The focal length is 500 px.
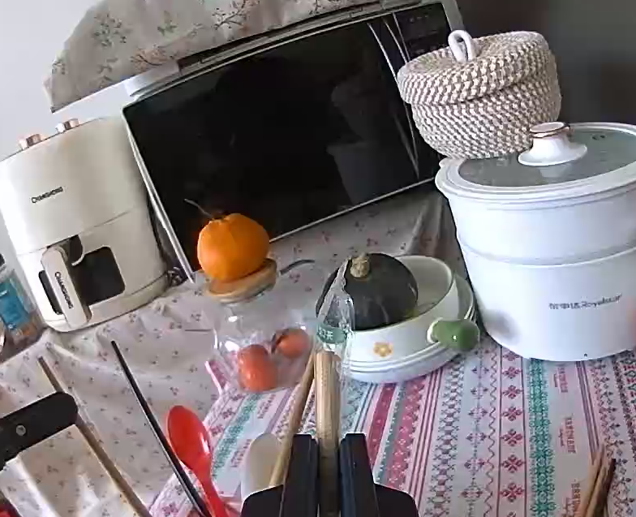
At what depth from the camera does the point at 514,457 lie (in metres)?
0.352

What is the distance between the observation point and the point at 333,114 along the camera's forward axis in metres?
0.636

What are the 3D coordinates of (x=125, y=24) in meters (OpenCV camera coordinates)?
(-0.228, -0.285, 0.522)

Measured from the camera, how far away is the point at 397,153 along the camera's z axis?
0.672 metres

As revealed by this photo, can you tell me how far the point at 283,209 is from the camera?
2.171 ft

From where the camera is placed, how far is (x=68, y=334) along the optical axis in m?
0.707

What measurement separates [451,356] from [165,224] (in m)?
0.386

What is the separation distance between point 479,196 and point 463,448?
209 mm

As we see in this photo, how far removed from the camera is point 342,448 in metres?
0.113

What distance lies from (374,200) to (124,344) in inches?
16.55

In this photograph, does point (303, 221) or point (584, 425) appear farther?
point (303, 221)

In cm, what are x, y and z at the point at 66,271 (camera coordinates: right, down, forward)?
(-33.8, 0.9, 61.3)

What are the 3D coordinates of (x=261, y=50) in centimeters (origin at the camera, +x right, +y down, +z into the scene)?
(-7.1, -26.2, 58.7)

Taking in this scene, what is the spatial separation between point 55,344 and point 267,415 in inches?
15.59

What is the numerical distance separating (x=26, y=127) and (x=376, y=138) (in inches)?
26.38

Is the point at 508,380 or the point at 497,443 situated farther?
the point at 508,380

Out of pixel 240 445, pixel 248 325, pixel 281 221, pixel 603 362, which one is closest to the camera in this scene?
pixel 603 362

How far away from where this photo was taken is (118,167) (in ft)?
2.268

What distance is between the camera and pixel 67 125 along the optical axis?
0.673m

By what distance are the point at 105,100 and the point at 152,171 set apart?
23.5cm

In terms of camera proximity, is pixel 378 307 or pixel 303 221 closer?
pixel 378 307

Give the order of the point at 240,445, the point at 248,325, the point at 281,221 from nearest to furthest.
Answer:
the point at 240,445 < the point at 248,325 < the point at 281,221

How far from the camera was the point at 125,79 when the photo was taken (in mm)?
527
